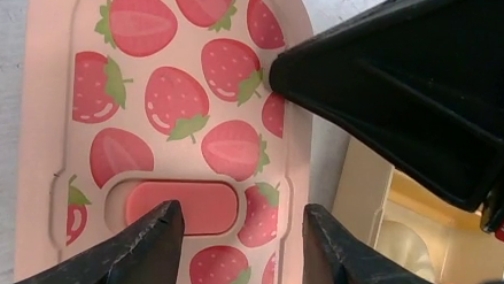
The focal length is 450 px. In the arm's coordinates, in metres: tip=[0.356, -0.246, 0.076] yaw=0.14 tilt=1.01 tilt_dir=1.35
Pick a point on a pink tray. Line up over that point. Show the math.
Pink tray: at (161, 23)
Going straight down, the gripper lands at: (224, 211)
Offset right in the image ≈ -0.025 m
Offset up in the image ≈ 0.062 m
Image right, in the arm's axes = (cos(yaw), sin(yaw)) = (cos(0.14), sin(0.14)) = (0.990, 0.140)
Image up, in the arm's axes = (-sin(yaw), cos(yaw)) = (-0.140, 0.990)
Move = offset right × image right + offset up × image up = -0.025 × (0.990, 0.140) + 0.062 × (-0.140, 0.990) = (-0.033, 0.058) m
Goal = tip + move = (0.356, -0.246) + (-0.033, 0.058) = (0.323, -0.188) m
Length of the move = √((-0.033)² + 0.058²) = 0.067 m
Lined up already (within 0.02 m)? 0.067 ≥ 0.02, so no
